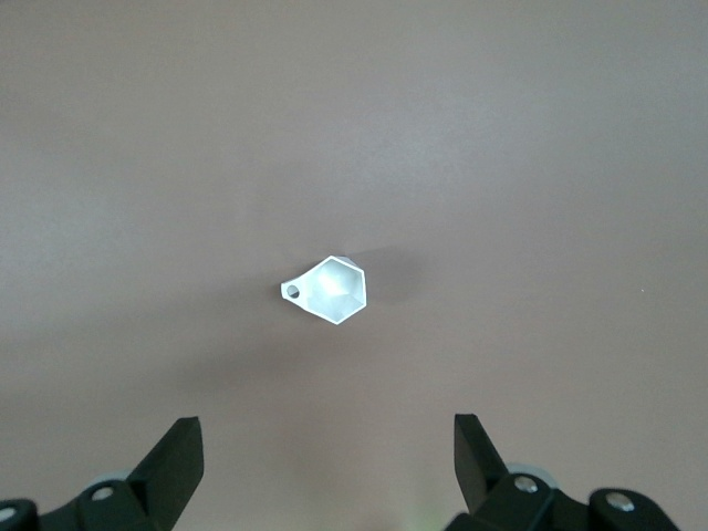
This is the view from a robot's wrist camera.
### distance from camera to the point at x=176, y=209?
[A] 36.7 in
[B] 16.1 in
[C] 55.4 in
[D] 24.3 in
[D]

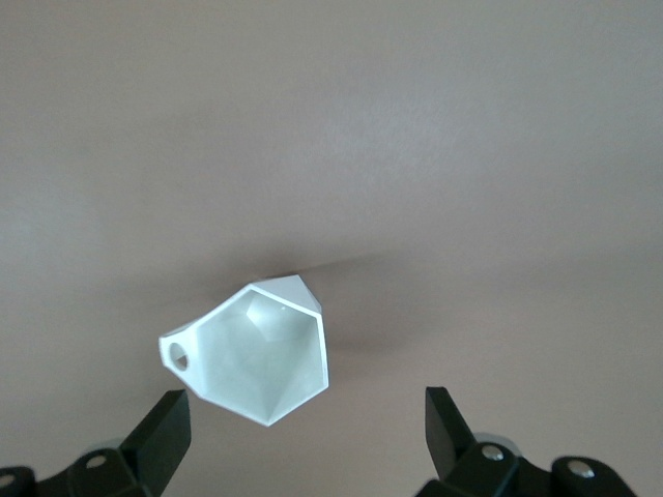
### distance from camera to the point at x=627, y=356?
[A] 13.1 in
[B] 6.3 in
[A]

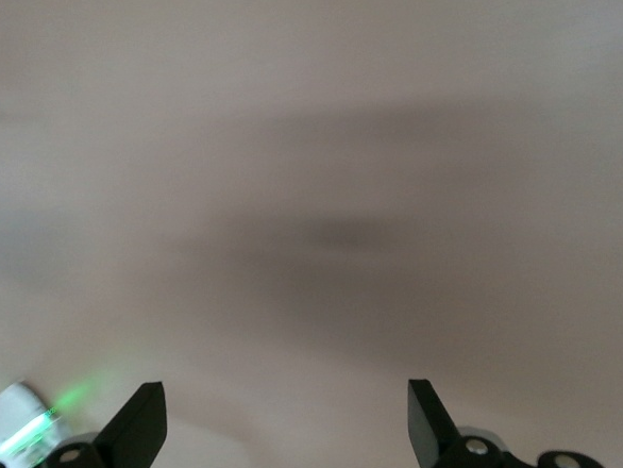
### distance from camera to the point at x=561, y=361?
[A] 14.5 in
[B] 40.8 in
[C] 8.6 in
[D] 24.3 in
[A]

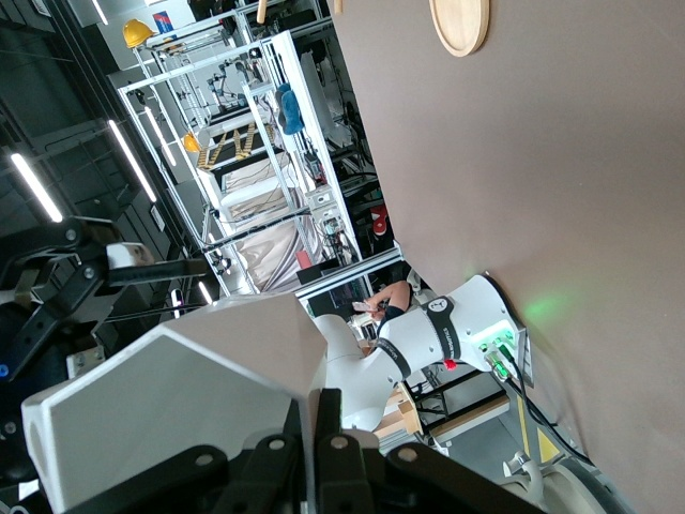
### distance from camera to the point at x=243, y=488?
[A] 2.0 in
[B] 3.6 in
[B]

